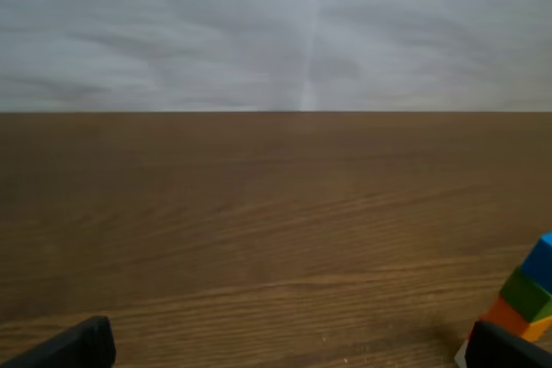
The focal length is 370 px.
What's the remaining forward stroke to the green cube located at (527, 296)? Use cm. approximately 12.3 cm
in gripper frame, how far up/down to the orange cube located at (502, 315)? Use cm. down by 10.7 cm
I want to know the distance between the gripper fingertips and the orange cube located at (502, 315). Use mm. approximately 222 mm
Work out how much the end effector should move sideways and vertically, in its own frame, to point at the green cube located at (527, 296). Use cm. right by 14.7 cm / down by 8.2 cm
